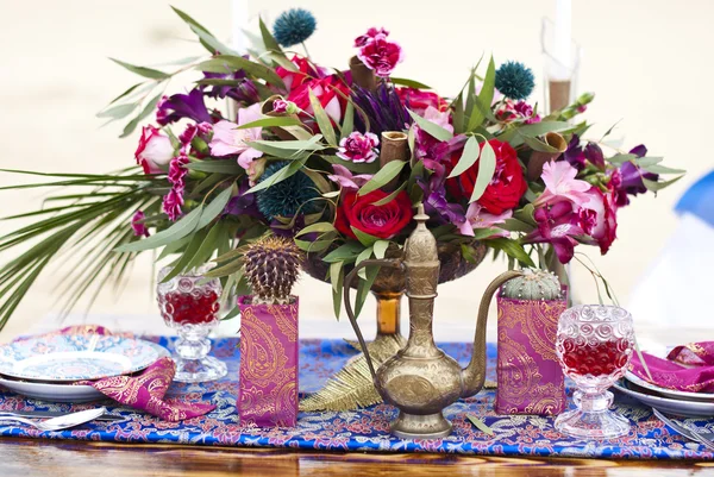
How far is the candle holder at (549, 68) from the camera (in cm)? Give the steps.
Edge pixels: (546, 17), (551, 112)
Physical size ≈ 12.9 cm
Size in the image = √((551 - 546)² + (112 - 17)²) = 95 px
Focal length ≈ 1720 px
Distance = focal length · physical size / size in the image = 1720 · 12.9 / 95 = 233.6 cm
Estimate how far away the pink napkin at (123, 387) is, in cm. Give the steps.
Edge pixels: (47, 333), (213, 409)
Physical size ≈ 21.0 cm
Size in the image = √((213 - 47)² + (409 - 333)²) = 183 px
Distance = focal length · physical size / size in the image = 1720 · 21.0 / 183 = 197.4 cm
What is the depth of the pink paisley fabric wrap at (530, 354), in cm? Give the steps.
Edge pixels: (532, 300), (529, 415)
Physical size ≈ 13.2 cm
Size in the image = √((532 - 529)² + (415 - 300)²) = 115 px
Distance = focal length · physical size / size in the image = 1720 · 13.2 / 115 = 197.4 cm
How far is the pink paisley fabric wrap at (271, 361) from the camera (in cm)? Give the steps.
Edge pixels: (268, 304), (267, 426)
Physical size ≈ 13.7 cm
Size in the image = √((268 - 267)² + (426 - 304)²) = 122 px
Distance = focal length · physical size / size in the image = 1720 · 13.7 / 122 = 193.1 cm
